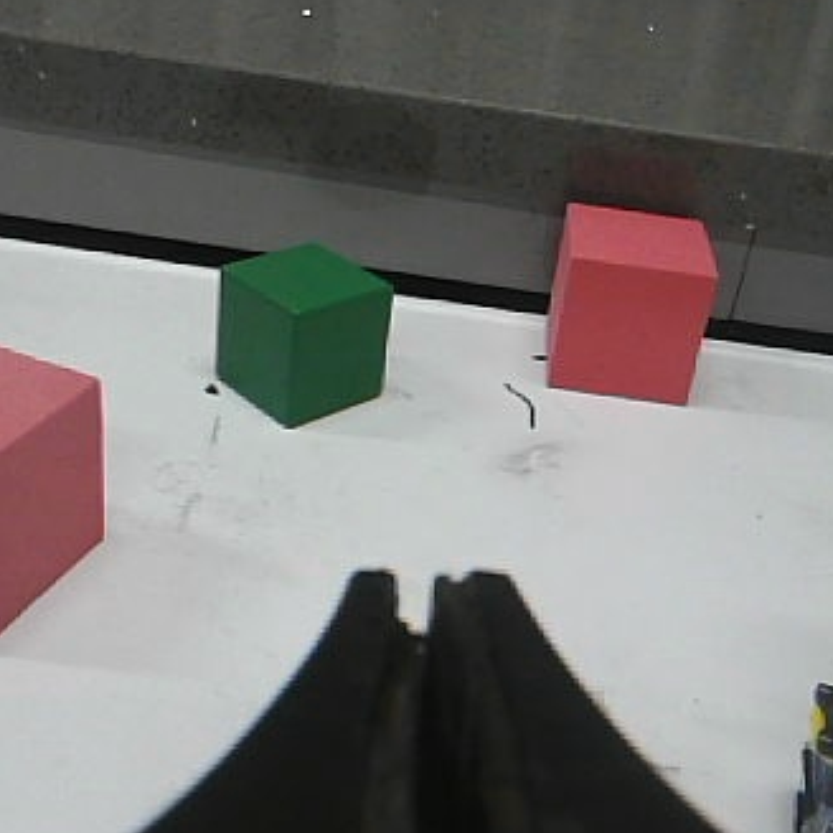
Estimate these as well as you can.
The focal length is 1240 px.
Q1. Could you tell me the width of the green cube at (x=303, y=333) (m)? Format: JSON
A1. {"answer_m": 0.065}

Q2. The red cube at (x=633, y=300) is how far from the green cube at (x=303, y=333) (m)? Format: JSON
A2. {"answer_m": 0.134}

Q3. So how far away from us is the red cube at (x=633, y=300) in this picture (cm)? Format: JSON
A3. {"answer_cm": 49.2}

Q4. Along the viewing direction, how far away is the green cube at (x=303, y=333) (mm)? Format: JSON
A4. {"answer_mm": 445}

